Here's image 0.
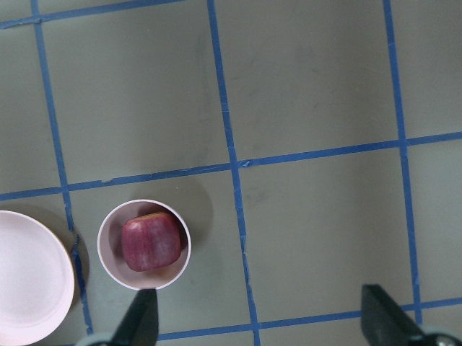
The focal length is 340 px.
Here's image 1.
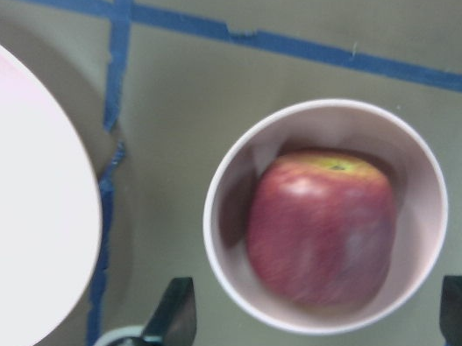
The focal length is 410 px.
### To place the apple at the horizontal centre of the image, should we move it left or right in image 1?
Left

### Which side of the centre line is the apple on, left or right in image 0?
Left

